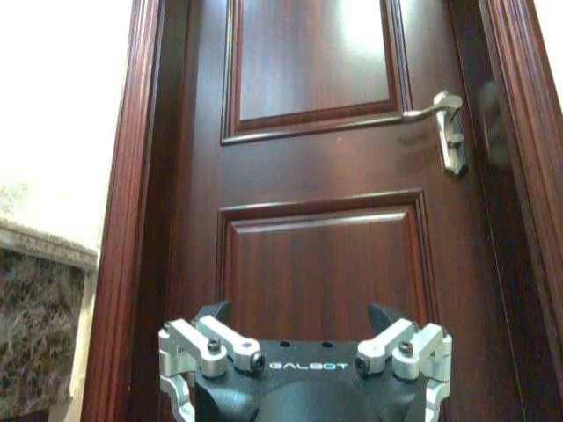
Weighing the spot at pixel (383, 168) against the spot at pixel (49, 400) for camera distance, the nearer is the spot at pixel (49, 400).
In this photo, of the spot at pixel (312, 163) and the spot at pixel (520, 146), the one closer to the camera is the spot at pixel (520, 146).
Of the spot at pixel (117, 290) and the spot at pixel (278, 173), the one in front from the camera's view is the spot at pixel (117, 290).
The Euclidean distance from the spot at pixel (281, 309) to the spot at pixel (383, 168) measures 12.5 inches.
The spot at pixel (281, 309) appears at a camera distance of 23.2 inches.
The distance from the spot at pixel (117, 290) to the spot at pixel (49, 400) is 6.1 inches.
